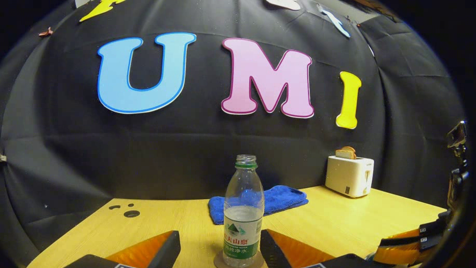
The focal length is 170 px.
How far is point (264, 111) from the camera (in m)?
0.516
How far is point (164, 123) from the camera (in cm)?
48.0
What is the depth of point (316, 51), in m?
0.474
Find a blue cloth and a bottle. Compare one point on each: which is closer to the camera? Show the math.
Blue cloth: at (284, 198), depth: about 52.3 cm
Bottle: at (244, 194), depth: about 21.8 cm
Compare the depths: 21.8 < 52.3
Closer to the camera: bottle
